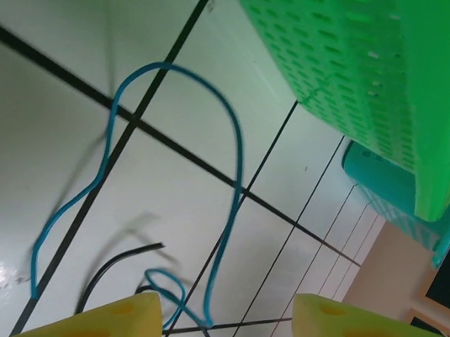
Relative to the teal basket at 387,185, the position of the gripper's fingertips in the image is lower.
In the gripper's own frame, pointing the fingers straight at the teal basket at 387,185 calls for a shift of 13.6 centimetres right and 4.9 centimetres down.
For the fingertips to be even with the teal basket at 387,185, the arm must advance 18.1 centimetres.
